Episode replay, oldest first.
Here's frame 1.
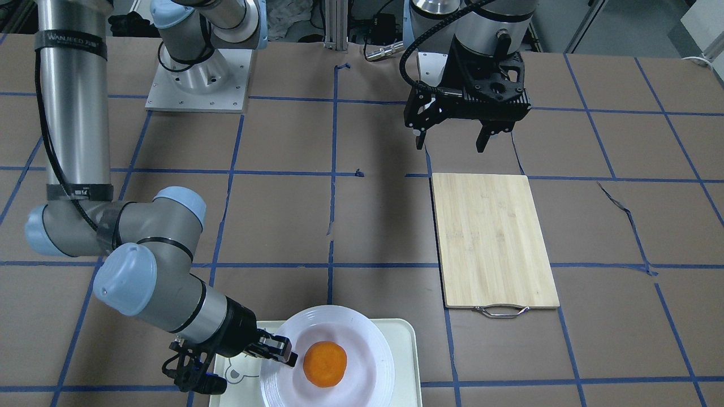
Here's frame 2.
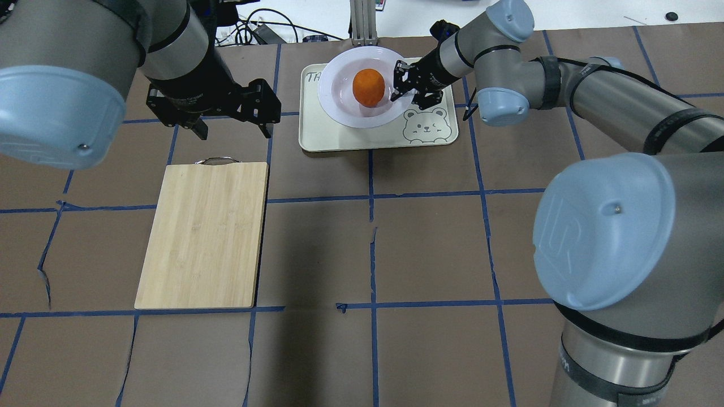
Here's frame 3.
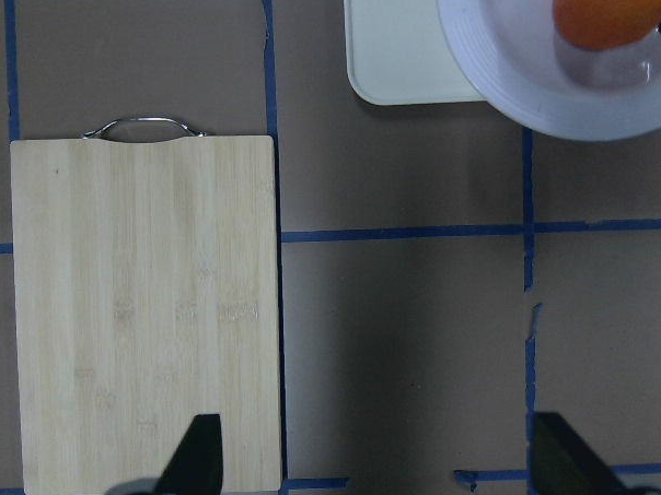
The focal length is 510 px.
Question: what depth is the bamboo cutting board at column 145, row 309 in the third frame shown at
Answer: Somewhere near 47.5 centimeters.

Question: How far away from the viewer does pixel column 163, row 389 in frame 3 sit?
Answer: 47.8 centimeters, roughly.

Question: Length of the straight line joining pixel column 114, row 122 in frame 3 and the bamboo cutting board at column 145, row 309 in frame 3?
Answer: Looks like 17.8 centimeters.

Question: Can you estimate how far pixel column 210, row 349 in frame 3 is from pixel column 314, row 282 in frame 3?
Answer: Roughly 11.6 centimeters.

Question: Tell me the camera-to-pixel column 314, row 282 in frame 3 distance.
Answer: Around 48.6 centimeters.

